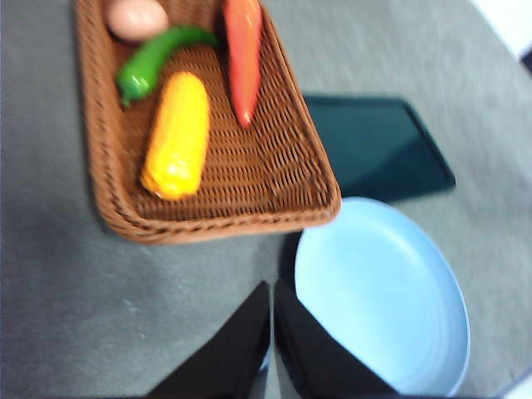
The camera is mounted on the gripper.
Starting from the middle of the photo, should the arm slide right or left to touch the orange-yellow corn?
left
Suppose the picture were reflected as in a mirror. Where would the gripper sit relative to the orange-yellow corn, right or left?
left
